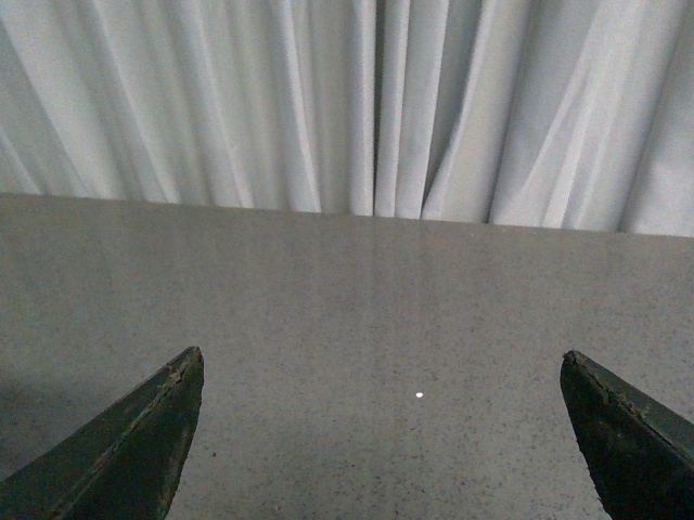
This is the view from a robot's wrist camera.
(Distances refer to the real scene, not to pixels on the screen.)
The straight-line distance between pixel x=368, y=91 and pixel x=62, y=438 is 0.52 m.
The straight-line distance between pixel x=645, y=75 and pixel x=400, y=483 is 0.55 m.
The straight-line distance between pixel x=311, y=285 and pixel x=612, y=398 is 0.46 m.
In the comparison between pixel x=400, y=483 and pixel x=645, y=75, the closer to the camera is pixel x=400, y=483.
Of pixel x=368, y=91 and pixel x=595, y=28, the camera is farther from pixel x=368, y=91.
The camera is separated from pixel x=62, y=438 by 0.36 m.
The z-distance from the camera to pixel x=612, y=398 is 0.08 m.
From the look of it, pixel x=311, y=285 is 0.53 m from the camera.
